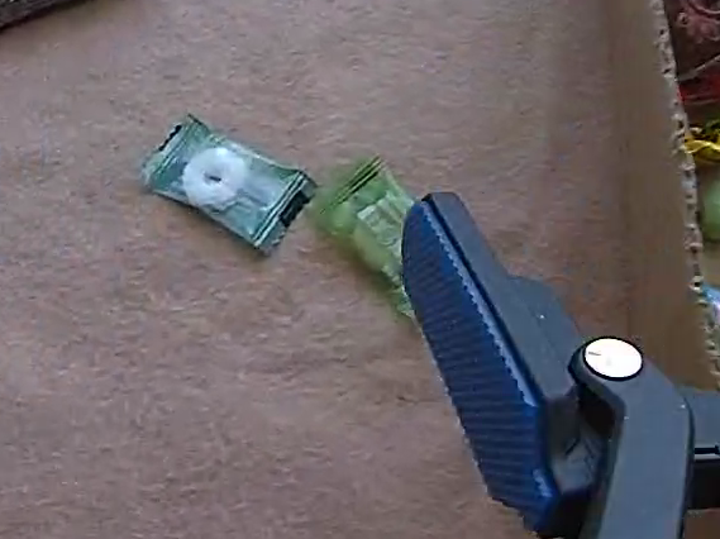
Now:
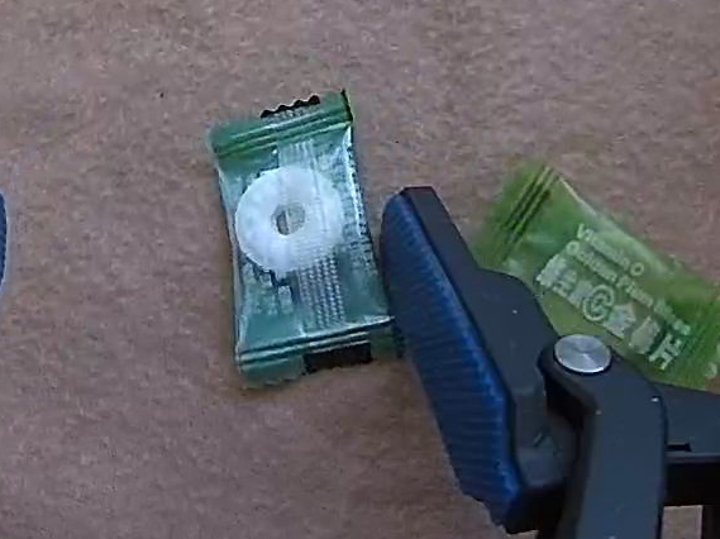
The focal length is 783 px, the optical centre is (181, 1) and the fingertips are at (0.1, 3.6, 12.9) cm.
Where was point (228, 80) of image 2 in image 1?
[158, 139]
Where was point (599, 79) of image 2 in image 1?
[384, 130]
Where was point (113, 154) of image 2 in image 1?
[85, 184]
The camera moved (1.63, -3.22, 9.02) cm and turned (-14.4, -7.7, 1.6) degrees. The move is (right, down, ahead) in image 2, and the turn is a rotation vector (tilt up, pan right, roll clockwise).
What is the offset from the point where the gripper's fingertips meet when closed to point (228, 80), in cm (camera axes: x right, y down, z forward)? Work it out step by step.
Match in image 1: (158, 139)
Lens distortion: small
With the camera's turn undone = (158, 139) rotated by (14.4, 7.7, -1.6) degrees = (265, -60)
Shift in y = -60 − 80 = -140 px
Pixels from centre = -60 − 1 = -61 px
Depth = (focal length × move down − pixels from centre × move ahead) ÷ shift = (783 × (-3.22) − (-61) × 9.02) ÷ (-140) = (-2521.26 − (-550.22)) ÷ (-140) = -1971.04 ÷ (-140) = 14.1 cm
Right of the camera = (x − centre x) × depth ÷ focal length = (228 − 181) × 14.1 ÷ 783 = 0.8 cm
Down from the camera = (y − centre y) × depth ÷ focal length = (80 − 1) × 14.1 ÷ 783 = 1.4 cm
Offset = (right, down, depth) − fingertips = (0.8, 1.4, 14.1) − (0.1, 3.6, 12.9) = (0.7, -2.2, 1.2) cm
Between the fingers? no
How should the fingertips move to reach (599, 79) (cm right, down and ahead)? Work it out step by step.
Match in image 1: (384, 130)
Lens distortion: noticeable, but triangulation still works here
With the camera's turn undone = (384, 130) rotated by (14.4, 7.7, -1.6) degrees = (500, -75)
Shift in y = -75 − 79 = -154 px
Pixels from centre = -75 − 1 = -76 px
Depth = (focal length × move down − pixels from centre × move ahead) ÷ shift = (783 × (-3.22) − (-76) × 9.02) ÷ (-154) = (-2521.26 − (-685.52)) ÷ (-154) = -1835.74 ÷ (-154) = 11.9 cm
Right of the camera ≈ 7.1 cm
Down from the camera ≈ 1.3 cm
Offset = (right, down, depth) − fingertips = (7.1, 1.3, 11.9) − (0.1, 3.6, 12.9) = (7.0, -2.3, -1.0) cm
Between the fingers? no
